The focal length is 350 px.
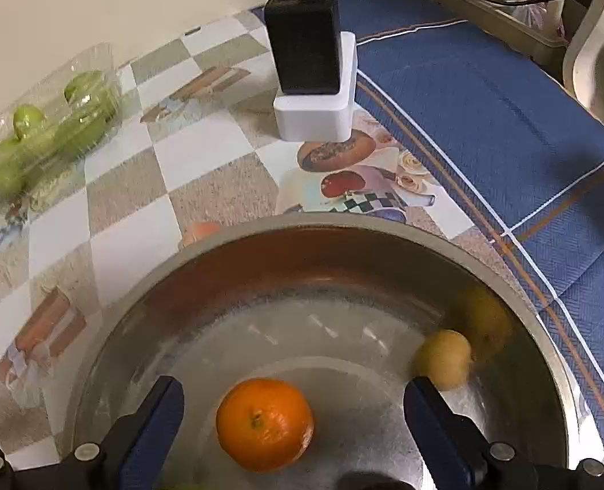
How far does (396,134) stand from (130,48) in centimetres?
33.0

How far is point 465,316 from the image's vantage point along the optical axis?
0.142 metres

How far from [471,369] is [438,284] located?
43 millimetres

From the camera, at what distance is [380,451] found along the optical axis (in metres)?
0.133

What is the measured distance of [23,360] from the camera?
0.579 feet

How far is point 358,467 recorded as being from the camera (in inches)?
5.14

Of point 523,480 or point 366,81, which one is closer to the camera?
point 523,480

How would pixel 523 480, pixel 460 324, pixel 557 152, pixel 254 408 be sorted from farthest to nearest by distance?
pixel 557 152 → pixel 460 324 → pixel 254 408 → pixel 523 480

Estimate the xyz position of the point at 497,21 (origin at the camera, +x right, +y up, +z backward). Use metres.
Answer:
(0.232, 0.276, -0.309)

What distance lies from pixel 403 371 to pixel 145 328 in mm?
124

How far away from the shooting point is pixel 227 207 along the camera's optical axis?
0.209 m

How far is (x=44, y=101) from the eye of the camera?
0.285 metres

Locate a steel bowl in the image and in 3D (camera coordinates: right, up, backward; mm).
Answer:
(545, 353), at (100, -41, -113)

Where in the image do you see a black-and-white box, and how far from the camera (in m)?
(312, 67), 0.190 m

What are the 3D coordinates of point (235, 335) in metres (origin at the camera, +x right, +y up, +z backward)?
(-0.033, -0.044, -0.166)

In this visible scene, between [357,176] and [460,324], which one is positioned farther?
[357,176]

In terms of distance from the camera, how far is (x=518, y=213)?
0.597 ft

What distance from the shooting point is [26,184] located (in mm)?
250

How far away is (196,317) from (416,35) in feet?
1.064
